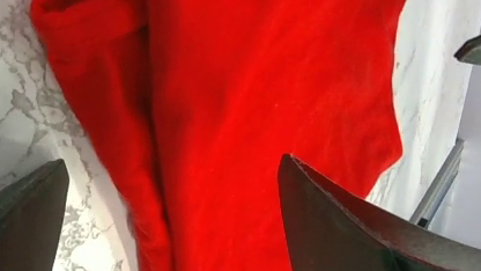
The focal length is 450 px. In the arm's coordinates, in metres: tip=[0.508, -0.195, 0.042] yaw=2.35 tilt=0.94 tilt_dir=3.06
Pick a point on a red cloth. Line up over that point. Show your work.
Red cloth: pixel (217, 30)
Where the gripper would land: (143, 156)
Error right in the image: about 0.026 m
Error up in the image: about 0.042 m
Image right, in the arm's axes = (cos(yaw), sin(yaw)) = (cos(2.35), sin(2.35)) = (-0.703, 0.711)
Image up, in the arm's axes = (-sin(yaw), cos(yaw)) = (-0.711, -0.703)
Move = error right * image right + error up * image up = 0.026 * (-0.703, 0.711) + 0.042 * (-0.711, -0.703) = (-0.048, -0.011) m
Target = tip + move = (0.508, -0.195) + (-0.048, -0.011) = (0.460, -0.206) m
Length of the move = sqrt((-0.048)^2 + (-0.011)^2) = 0.049 m
Lined up to begin with (within 0.02 m)? 0.049 >= 0.02, so no
